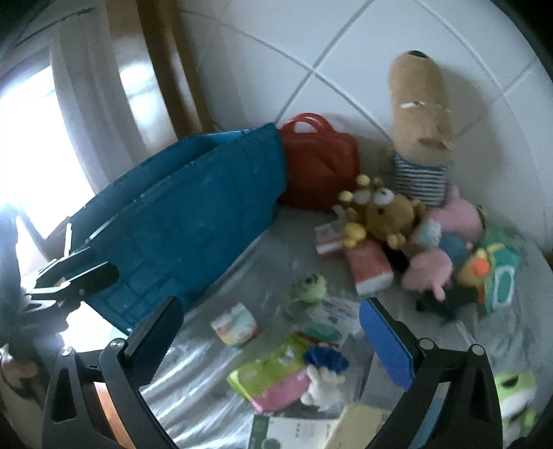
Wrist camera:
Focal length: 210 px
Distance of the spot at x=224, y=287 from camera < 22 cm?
No

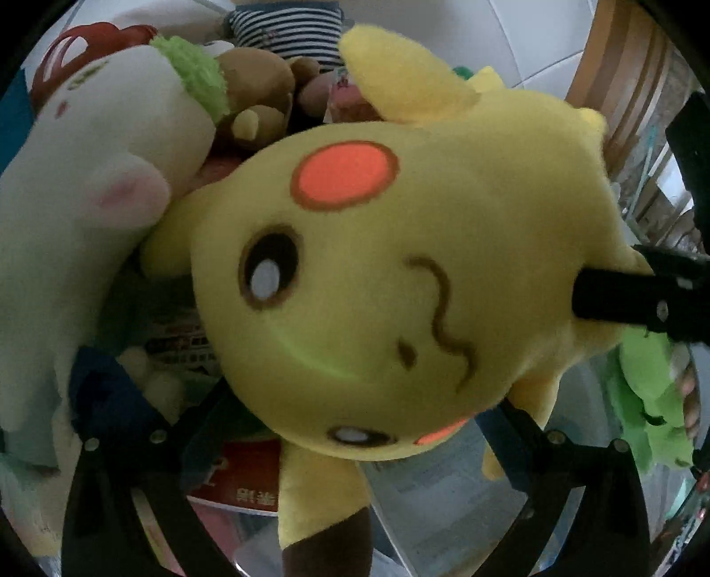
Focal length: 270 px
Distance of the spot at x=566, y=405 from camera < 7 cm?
No

